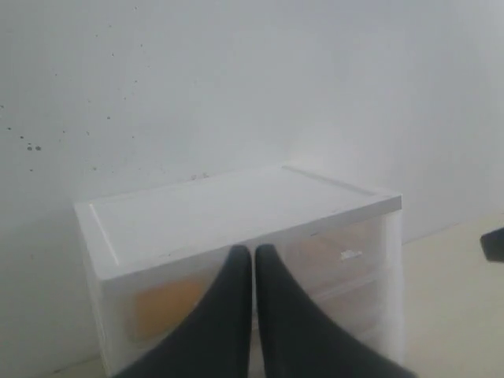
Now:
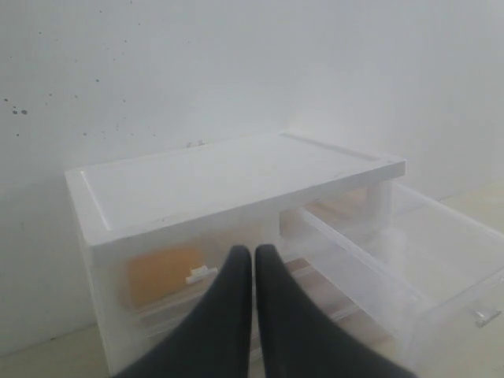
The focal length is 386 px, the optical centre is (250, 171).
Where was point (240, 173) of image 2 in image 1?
[243, 207]
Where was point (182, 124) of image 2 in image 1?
[187, 158]
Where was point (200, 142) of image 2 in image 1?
[204, 175]
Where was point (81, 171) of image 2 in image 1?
[90, 204]
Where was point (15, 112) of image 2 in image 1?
[29, 148]
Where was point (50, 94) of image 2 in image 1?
[63, 131]
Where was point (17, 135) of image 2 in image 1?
[30, 169]
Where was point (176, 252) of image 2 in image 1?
[181, 285]
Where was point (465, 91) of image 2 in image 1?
[461, 125]
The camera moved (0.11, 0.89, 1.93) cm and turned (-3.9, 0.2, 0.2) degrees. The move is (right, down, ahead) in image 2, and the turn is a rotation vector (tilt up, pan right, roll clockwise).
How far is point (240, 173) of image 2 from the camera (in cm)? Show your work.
In image 1: (243, 207)
Lens distortion: small
Without the rotation = (243, 207) rotated by (3.9, -0.2, -0.2) degrees = (242, 181)
Disparity in y = 181 - 173 = 8 px, too small to triangulate
Depth ~ 44.5 cm
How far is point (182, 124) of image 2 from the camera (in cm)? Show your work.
In image 1: (187, 158)
Lens distortion: small
Without the rotation = (187, 158) rotated by (3.9, -0.2, -0.2) degrees = (185, 132)
Disparity in y = 132 - 124 = 8 px, too small to triangulate
Depth ~ 55.4 cm
